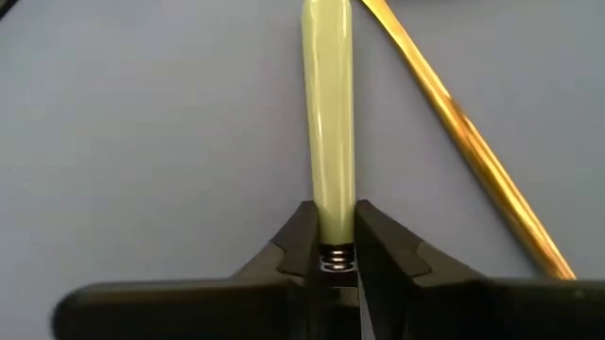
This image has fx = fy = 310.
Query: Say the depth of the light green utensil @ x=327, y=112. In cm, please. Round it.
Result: The light green utensil @ x=327, y=112 sits about 10 cm away.
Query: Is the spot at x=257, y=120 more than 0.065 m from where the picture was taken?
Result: yes
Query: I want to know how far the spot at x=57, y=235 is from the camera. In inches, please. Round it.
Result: Looks like 4 in.
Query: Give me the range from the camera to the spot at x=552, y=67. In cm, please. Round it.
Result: Close to 12 cm.
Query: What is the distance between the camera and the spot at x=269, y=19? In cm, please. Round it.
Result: Looks like 13 cm.
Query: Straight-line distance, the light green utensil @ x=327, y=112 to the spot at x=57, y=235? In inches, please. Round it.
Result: My estimate is 4 in.
